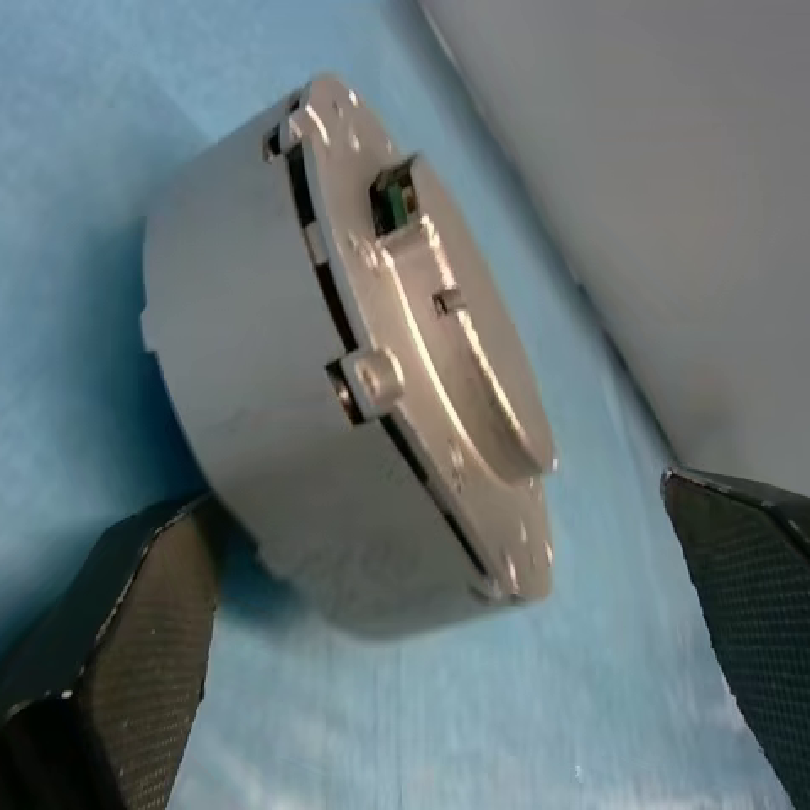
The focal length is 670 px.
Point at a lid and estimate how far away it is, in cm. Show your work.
Position in the image: (436, 373)
Endpoints: (305, 90), (537, 596)
Apparent span = sqrt((537 - 305)^2 + (596 - 90)^2) = 557 px
Physical span ≈ 8.3 cm
Distance from the camera = focal length * physical span / apparent span = 670 * 8.3 / 557 = 10.0 cm
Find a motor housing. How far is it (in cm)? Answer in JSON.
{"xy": [280, 422], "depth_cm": 8.7}
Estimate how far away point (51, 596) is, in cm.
7.9
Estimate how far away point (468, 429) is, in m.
0.097
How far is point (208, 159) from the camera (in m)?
0.097
